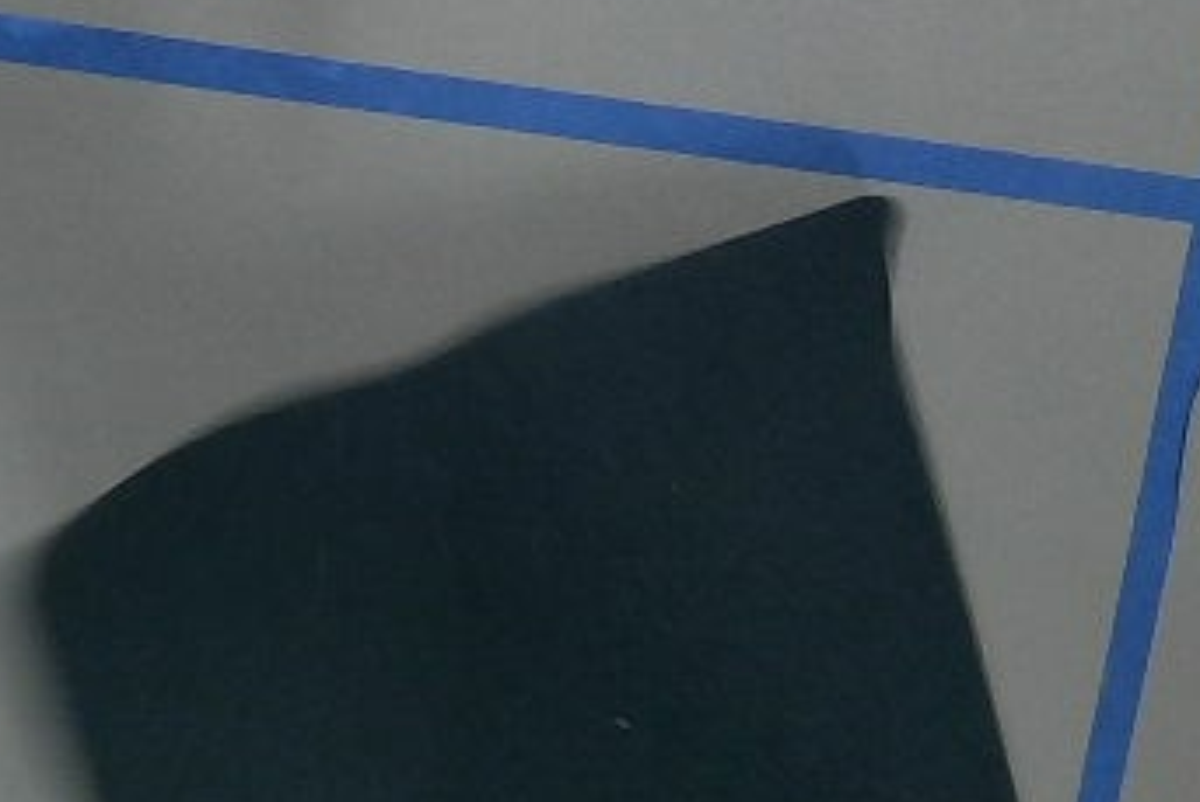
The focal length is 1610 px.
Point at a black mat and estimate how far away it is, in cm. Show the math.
Pixel: (537, 639)
Edge pixels: (91, 791), (940, 516)
Span in pixels = √((940 - 91)² + (791 - 516)²) = 892 px
Real span ≈ 20.3 cm
Depth = focal length × real span / span in pixels = 1610 × 20.3 / 892 = 36.6 cm
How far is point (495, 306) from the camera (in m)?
0.357
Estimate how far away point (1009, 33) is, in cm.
35.2
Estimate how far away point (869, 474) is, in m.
0.364
